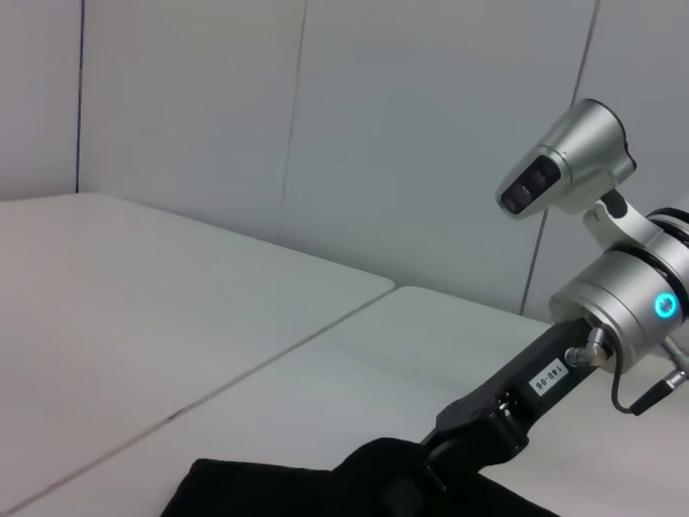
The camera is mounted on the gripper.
**Depth-wise, which is further back, the spot at pixel x=568, y=455 or the pale grey panelled wall at x=322, y=128? Answer in JSON.**
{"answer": "pale grey panelled wall at x=322, y=128"}

**Report the depth difference of the spot at pixel x=222, y=144 with respect to the spot at pixel x=201, y=321. Answer in inches. Answer in JSON.**
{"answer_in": 13.0}

**What's the camera's distance to the spot at pixel x=222, y=43? Answer in inches. Answer in JSON.**
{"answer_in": 38.3}

